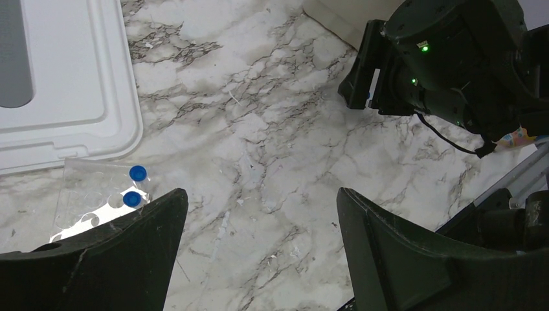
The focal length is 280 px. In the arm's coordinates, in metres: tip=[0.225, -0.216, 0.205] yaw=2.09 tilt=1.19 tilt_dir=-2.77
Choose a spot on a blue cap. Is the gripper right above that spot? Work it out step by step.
Blue cap: pixel (138, 172)
Spot straight below the gripper: (211, 220)
Error right in the picture: about -0.073 m
Error up in the picture: about 0.031 m
Picture right, in the arm's axes = (cos(yaw), sin(yaw)) = (cos(2.09), sin(2.09)) = (-0.496, 0.868)
Picture up, in the arm's axes = (-sin(yaw), cos(yaw)) = (-0.868, -0.496)
Move = error right * picture right + error up * picture up = -0.073 * (-0.496, 0.868) + 0.031 * (-0.868, -0.496) = (0.009, -0.079) m
Target = tip + move = (0.225, -0.216) + (0.009, -0.079) = (0.234, -0.295) m
Length of the move = sqrt(0.009^2 + (-0.079)^2) = 0.080 m
Lined up (within 0.02 m)? 0.080 >= 0.02, so no
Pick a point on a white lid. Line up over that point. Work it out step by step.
White lid: pixel (79, 121)
Spot straight below the gripper: (211, 220)
Error right in the picture: about -0.142 m
Error up in the picture: about 0.094 m
Picture right, in the arm's axes = (cos(yaw), sin(yaw)) = (cos(2.09), sin(2.09)) = (-0.496, 0.868)
Picture up, in the arm's axes = (-sin(yaw), cos(yaw)) = (-0.868, -0.496)
Move = error right * picture right + error up * picture up = -0.142 * (-0.496, 0.868) + 0.094 * (-0.868, -0.496) = (-0.011, -0.170) m
Target = tip + move = (0.225, -0.216) + (-0.011, -0.170) = (0.214, -0.386) m
Length of the move = sqrt((-0.011)^2 + (-0.170)^2) = 0.170 m
Lined up to begin with (within 0.02 m)? 0.170 >= 0.02, so no
